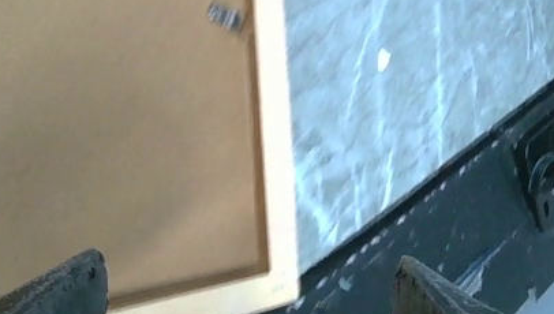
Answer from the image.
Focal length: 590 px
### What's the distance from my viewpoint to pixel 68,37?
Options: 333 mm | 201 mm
201 mm

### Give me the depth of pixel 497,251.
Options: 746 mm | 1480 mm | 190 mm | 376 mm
376 mm

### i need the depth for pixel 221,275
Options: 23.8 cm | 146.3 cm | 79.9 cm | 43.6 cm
23.8 cm

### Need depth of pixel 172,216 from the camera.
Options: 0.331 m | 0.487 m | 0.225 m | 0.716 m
0.225 m

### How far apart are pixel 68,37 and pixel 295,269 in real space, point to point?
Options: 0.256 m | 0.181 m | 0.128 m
0.128 m

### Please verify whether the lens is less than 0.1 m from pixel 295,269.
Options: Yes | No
No

